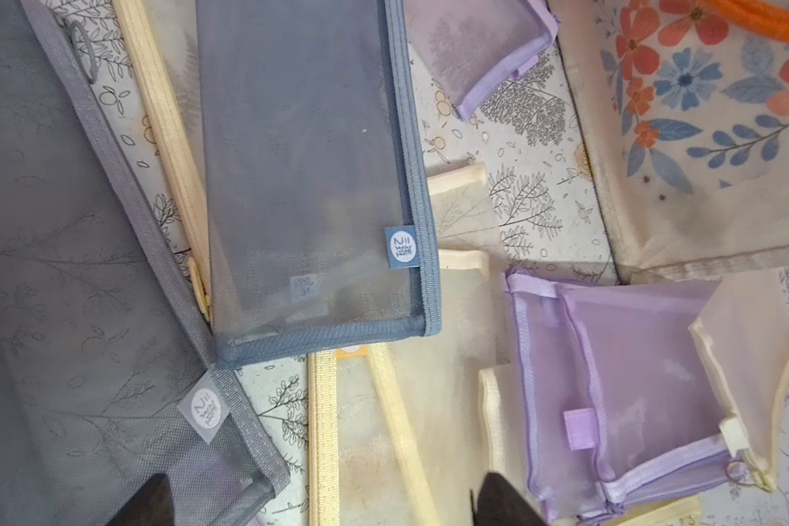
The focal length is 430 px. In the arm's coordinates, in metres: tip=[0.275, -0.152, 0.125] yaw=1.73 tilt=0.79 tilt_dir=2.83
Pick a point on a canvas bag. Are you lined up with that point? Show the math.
Canvas bag: at (762, 144)
Spot straight below the gripper: (229, 415)
Offset right in the image ≈ 0.279 m
Offset up in the image ≈ 0.134 m
Image right, in the arm's axes = (cos(yaw), sin(yaw)) = (cos(1.73), sin(1.73)) = (-0.159, 0.987)
Image up, in the arm's axes = (-sin(yaw), cos(yaw)) = (-0.987, -0.159)
Move = offset right × image right + offset up × image up = 0.279 × (-0.159, 0.987) + 0.134 × (-0.987, -0.159) = (-0.177, 0.254) m
Goal = tip + move = (0.275, -0.152) + (-0.177, 0.254) = (0.098, 0.102) m
Distance to move = √((-0.177)² + 0.254²) = 0.310 m
Lined up (within 0.02 m)? 0.310 ≥ 0.02, so no
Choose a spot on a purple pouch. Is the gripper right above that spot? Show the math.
Purple pouch: at (481, 32)
Spot straight below the gripper: (229, 415)
Offset right in the image ≈ 0.162 m
Offset up in the image ≈ 0.229 m
Image right, in the arm's axes = (cos(yaw), sin(yaw)) = (cos(1.73), sin(1.73)) = (-0.159, 0.987)
Image up, in the arm's axes = (-sin(yaw), cos(yaw)) = (-0.987, -0.159)
Move = offset right × image right + offset up × image up = 0.162 × (-0.159, 0.987) + 0.229 × (-0.987, -0.159) = (-0.252, 0.123) m
Goal = tip + move = (0.275, -0.152) + (-0.252, 0.123) = (0.023, -0.029) m
Distance to move = √((-0.252)² + 0.123²) = 0.280 m
Lined up (within 0.02 m)? 0.280 ≥ 0.02, so no
